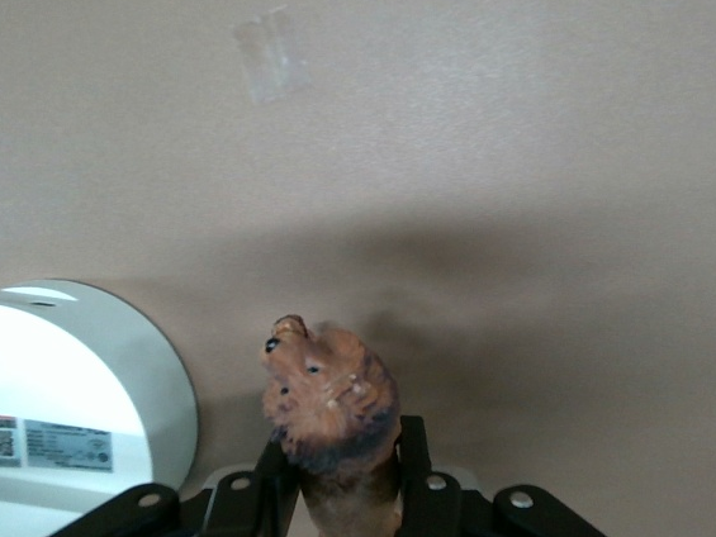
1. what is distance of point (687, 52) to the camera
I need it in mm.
161
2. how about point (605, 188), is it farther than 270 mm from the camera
Nope.
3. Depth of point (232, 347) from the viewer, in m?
0.202
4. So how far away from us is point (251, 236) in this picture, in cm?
19.2
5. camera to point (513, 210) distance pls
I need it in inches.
7.0
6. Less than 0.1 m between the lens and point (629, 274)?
Nope.
